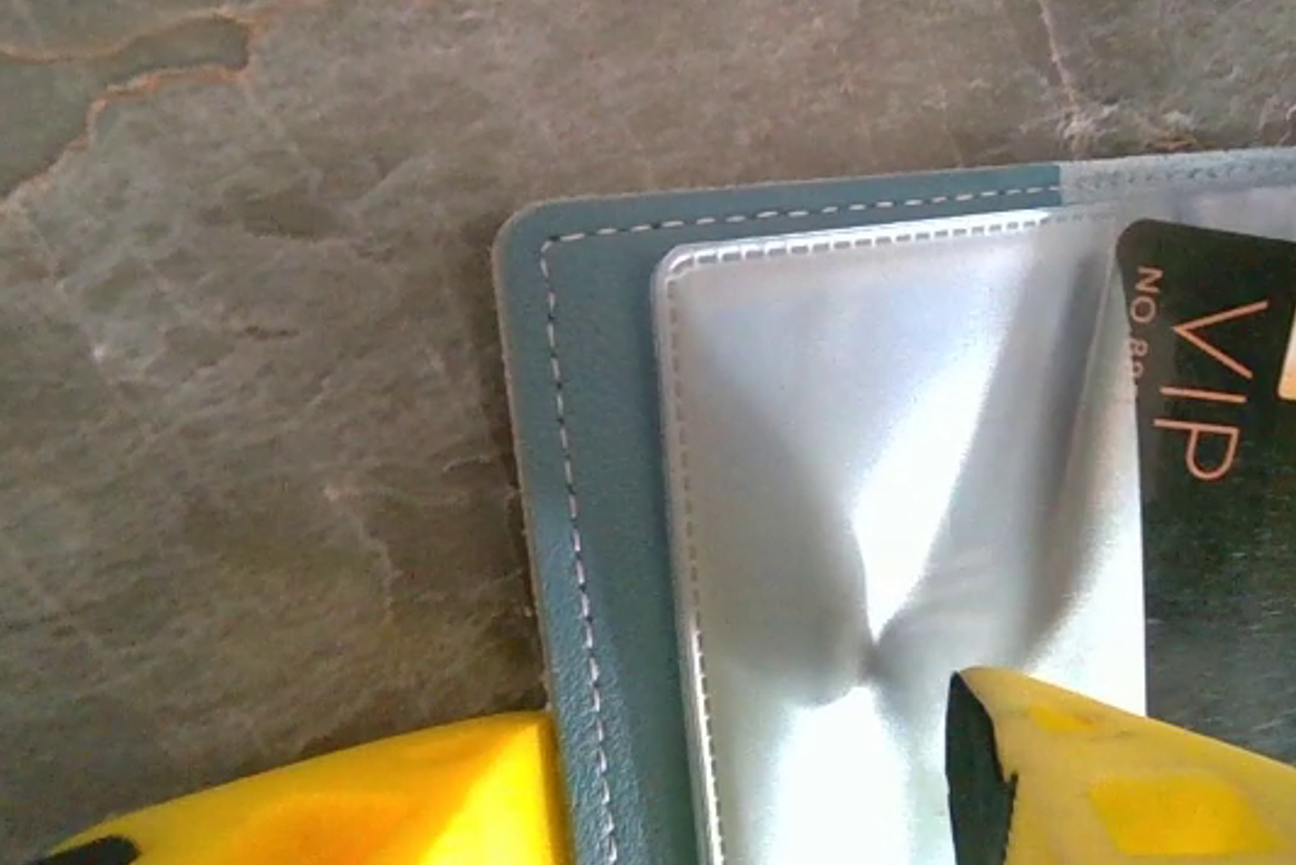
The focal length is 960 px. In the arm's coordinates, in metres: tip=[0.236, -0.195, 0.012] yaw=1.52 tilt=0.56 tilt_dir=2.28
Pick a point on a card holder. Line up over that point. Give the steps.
Card holder: pixel (588, 515)
Where the gripper would land: (755, 722)
Error right in the image ≈ -0.017 m
Error up in the image ≈ 0.023 m
Image right, in the arm's axes = (cos(yaw), sin(yaw)) = (cos(1.52), sin(1.52)) = (0.051, 0.999)
Image up, in the arm's axes = (-sin(yaw), cos(yaw)) = (-0.999, 0.051)
Move = error right · image right + error up · image up = -0.017 · (0.051, 0.999) + 0.023 · (-0.999, 0.051) = (-0.024, -0.016) m
New position = tip + move = (0.236, -0.195) + (-0.024, -0.016) = (0.212, -0.211) m
Length of the move = √((-0.024)² + (-0.016)²) = 0.029 m
Already lined up (within 0.02 m)? 0.029 ≥ 0.02, so no
